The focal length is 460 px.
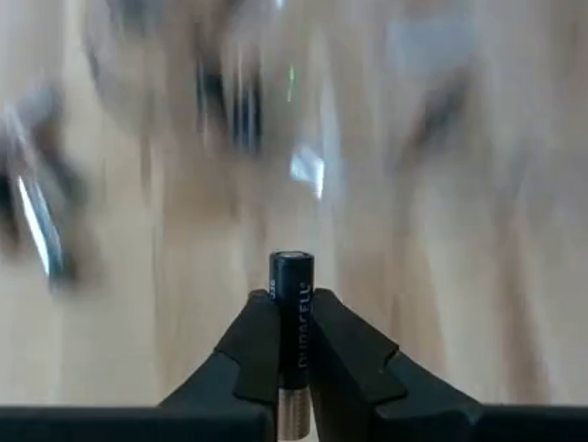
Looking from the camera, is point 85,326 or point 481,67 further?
point 481,67

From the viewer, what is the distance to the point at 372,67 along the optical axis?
254 mm

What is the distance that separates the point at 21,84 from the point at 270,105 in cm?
13.9

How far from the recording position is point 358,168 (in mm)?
239

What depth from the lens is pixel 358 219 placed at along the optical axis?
9.16 inches

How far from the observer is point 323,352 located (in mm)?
80

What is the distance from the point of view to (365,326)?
8.6 cm

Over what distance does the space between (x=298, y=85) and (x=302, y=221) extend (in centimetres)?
7.5

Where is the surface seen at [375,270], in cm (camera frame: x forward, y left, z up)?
(22.7, -3.9, -2.4)

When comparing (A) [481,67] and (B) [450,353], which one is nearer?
(B) [450,353]

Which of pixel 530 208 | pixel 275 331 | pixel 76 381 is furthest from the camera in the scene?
pixel 530 208

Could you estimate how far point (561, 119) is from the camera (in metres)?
0.252

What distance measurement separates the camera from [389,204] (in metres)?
0.235

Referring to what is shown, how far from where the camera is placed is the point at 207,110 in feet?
0.799

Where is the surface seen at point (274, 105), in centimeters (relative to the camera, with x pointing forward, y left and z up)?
(24.6, 1.1, 6.2)

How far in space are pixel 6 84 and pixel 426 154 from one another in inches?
9.11

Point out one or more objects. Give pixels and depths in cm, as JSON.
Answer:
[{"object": "dark battery", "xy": [292, 273], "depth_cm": 9.5}]

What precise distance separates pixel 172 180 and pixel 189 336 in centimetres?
8.0
